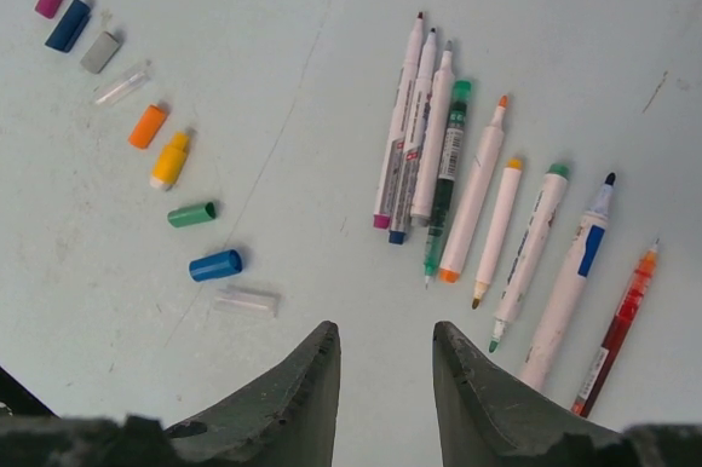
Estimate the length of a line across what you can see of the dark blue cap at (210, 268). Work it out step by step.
True size ≈ 3.4 cm
Edge pixels: (190, 274), (240, 260)
Apparent size = √((240 - 190)² + (274 - 260)²) = 52 px
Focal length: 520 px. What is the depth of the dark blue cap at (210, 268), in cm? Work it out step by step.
Depth = focal length · true size / apparent size = 520 · 3.4 / 52 = 34.0 cm
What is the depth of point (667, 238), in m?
0.283
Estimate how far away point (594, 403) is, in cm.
28.6
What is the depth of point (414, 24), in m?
0.315
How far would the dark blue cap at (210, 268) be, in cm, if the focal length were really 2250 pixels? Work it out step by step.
Depth = focal length · true size / apparent size = 2250 · 3.4 / 52 = 147.1 cm
